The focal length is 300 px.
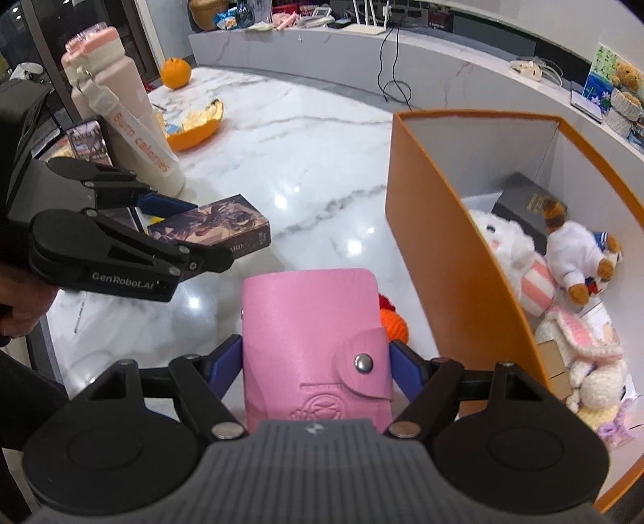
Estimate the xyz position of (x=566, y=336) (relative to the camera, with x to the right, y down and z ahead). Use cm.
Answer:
(17.7, 4.6, 15.7)

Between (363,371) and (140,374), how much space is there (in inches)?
3.26

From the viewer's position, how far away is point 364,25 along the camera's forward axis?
1089 mm

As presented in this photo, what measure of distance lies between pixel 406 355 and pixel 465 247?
0.257 feet

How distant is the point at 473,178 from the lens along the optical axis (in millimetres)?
277

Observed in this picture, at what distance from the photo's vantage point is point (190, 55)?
6.671 feet

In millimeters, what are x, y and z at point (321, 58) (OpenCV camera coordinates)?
(16, -1107, 1283)

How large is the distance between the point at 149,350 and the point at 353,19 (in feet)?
5.472

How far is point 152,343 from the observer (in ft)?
0.823

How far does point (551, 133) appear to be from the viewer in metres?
0.226

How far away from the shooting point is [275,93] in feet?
1.635

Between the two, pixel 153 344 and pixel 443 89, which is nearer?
pixel 153 344

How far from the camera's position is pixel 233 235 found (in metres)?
0.199

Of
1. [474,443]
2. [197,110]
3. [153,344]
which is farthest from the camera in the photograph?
[197,110]

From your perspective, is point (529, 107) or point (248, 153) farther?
point (529, 107)

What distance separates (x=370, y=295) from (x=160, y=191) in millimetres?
311

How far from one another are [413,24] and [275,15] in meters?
0.799

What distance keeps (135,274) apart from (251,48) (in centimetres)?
200.8

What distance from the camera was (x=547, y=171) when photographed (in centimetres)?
26.2

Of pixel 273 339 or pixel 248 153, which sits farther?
pixel 248 153

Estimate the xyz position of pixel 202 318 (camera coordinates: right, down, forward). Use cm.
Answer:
(-10.6, 4.3, 26.1)

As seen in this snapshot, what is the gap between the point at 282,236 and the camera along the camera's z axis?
302 millimetres

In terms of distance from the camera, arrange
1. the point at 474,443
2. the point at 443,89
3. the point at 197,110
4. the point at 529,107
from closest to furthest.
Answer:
the point at 474,443
the point at 197,110
the point at 529,107
the point at 443,89
